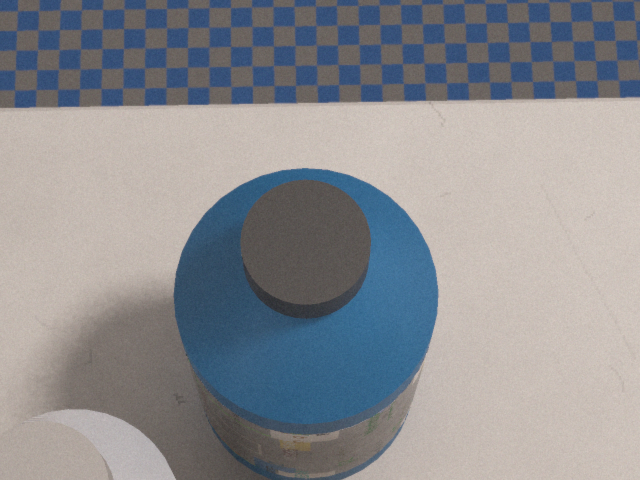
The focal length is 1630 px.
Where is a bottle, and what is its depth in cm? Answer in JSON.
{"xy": [306, 321], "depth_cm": 38.7}
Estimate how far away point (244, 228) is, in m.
0.375
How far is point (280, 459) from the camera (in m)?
0.465
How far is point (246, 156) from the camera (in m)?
0.539
